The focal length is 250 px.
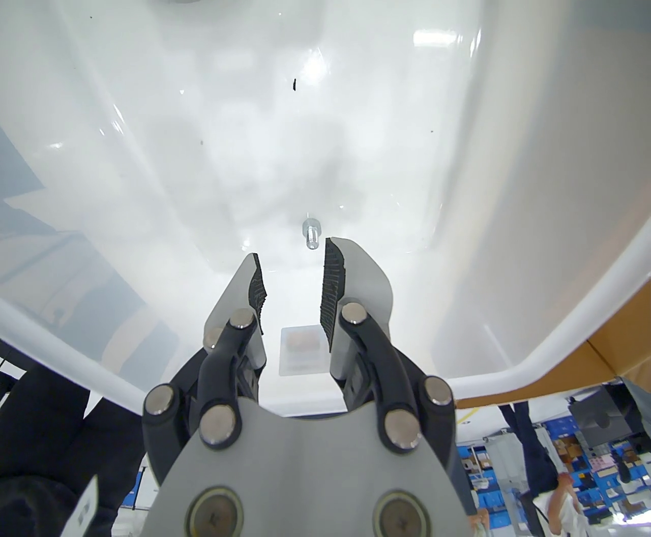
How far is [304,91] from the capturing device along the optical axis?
11.2cm

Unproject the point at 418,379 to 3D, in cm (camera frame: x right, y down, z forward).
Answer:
(3.2, 3.7, 7.4)

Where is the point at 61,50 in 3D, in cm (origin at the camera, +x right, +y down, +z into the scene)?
(-10.9, -9.2, 9.4)

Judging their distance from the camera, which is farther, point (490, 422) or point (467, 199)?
point (490, 422)

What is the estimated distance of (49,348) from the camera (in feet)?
0.264

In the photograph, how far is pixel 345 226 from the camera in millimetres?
167

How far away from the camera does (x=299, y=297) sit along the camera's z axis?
0.727ft

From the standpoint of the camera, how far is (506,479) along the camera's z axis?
14.901ft

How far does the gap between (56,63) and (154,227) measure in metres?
0.092

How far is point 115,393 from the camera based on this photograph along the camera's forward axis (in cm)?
10.4

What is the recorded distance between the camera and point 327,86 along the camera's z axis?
111 mm

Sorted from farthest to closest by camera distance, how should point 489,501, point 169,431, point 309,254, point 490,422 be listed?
point 489,501 > point 490,422 > point 309,254 > point 169,431

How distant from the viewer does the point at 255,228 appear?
167 millimetres

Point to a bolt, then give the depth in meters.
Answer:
(311,232), 0.159 meters

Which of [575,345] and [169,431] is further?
[575,345]

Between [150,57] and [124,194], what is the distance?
0.074 m

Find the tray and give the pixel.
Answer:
[508,203]

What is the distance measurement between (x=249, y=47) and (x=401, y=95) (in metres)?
0.072

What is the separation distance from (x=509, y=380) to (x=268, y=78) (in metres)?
0.184
